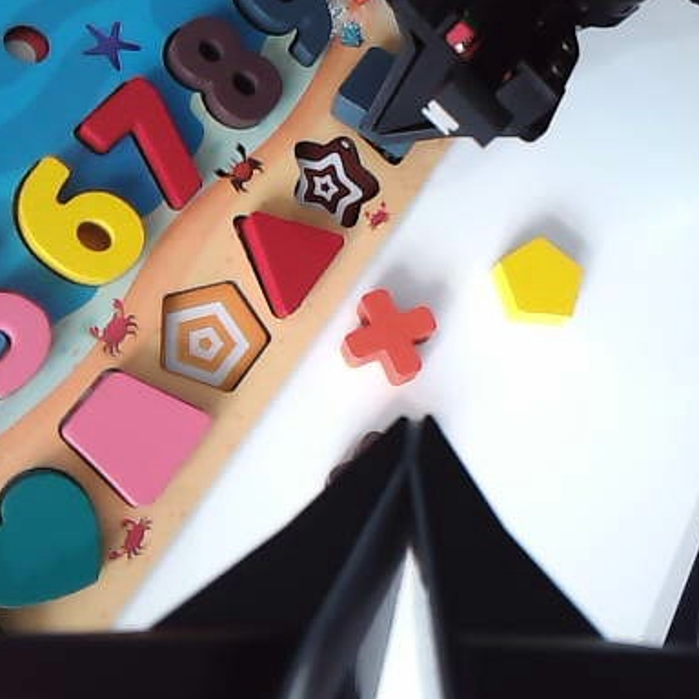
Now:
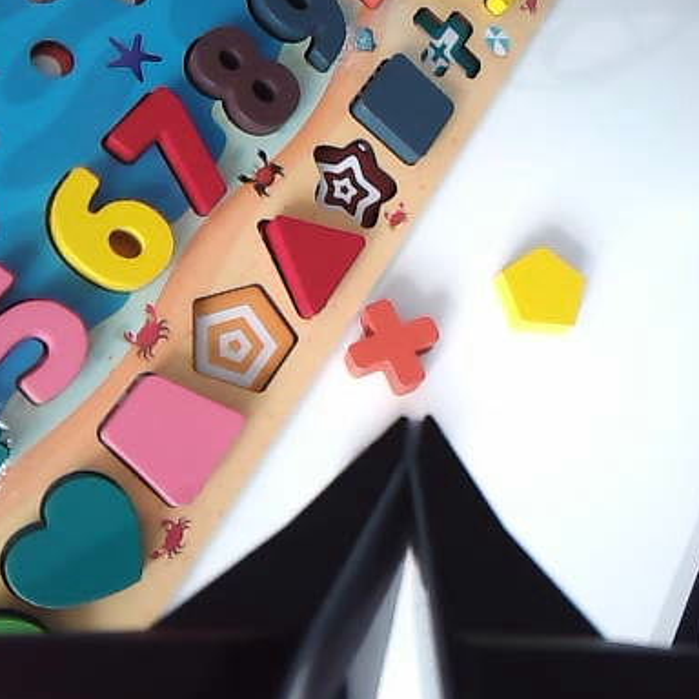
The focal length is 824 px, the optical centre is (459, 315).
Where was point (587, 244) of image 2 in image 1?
[584, 236]
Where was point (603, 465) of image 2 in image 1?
[599, 455]
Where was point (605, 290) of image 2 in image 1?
[602, 281]
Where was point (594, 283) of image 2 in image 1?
[591, 274]
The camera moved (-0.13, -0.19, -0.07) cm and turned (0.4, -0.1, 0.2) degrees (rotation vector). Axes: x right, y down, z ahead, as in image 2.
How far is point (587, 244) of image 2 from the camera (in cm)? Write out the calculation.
Match in image 1: (584, 236)
Lens distortion: small
Without the rotation = (584, 236) rotated by (-0.4, 0.1, -0.2) degrees = (585, 241)
Parallax in y = 241 - 244 = -3 px, too small to triangulate
Depth by eye ≈ 38.3 cm
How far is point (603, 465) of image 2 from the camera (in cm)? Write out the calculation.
Match in image 1: (599, 455)
Lens distortion: small
Without the rotation = (599, 455) rotated by (-0.4, 0.1, -0.2) degrees = (601, 460)
Parallax in y = 460 - 465 = -5 px, too small to triangulate
Depth by eye ≈ 34.9 cm
